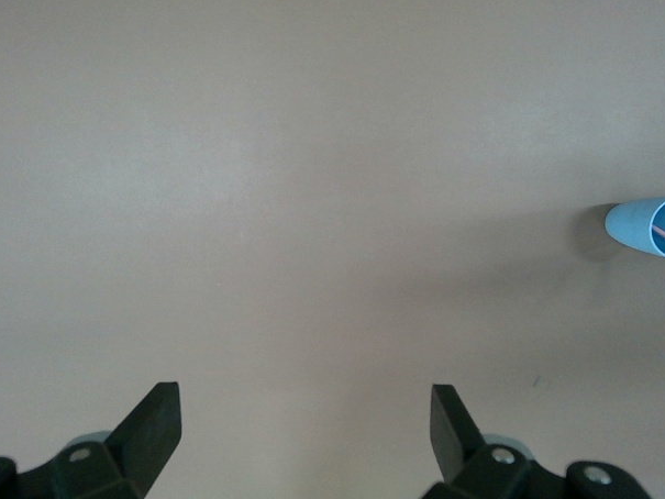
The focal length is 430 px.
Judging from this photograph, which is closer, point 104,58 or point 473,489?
point 473,489

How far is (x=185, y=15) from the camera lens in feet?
1.874

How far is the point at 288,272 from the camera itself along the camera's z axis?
0.617 meters

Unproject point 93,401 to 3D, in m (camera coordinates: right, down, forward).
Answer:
(-0.361, 0.230, 0.639)

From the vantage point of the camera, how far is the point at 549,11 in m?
0.575

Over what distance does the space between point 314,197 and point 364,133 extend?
11.2 cm

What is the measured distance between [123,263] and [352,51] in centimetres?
44.1

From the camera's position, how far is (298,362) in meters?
0.634

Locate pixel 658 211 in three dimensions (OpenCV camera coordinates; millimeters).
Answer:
(424, -49, 548)

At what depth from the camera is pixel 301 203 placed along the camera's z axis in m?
0.605

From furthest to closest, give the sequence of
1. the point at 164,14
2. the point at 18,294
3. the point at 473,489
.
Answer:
1. the point at 18,294
2. the point at 164,14
3. the point at 473,489

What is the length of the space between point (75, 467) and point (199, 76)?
573mm

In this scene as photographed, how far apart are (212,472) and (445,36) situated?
0.725 metres

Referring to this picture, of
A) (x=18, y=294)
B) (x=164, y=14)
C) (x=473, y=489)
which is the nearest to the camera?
(x=473, y=489)

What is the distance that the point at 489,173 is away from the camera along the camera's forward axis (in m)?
0.601

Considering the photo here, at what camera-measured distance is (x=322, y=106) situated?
0.588 m

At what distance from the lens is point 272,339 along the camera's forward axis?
63.0cm

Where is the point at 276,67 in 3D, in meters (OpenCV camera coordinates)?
(-0.077, -0.249, 0.581)

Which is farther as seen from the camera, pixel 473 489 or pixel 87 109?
pixel 87 109

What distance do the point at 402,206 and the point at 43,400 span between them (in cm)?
61.2

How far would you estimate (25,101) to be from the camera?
583mm

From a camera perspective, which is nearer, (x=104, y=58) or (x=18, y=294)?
(x=104, y=58)

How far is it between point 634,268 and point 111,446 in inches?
28.11
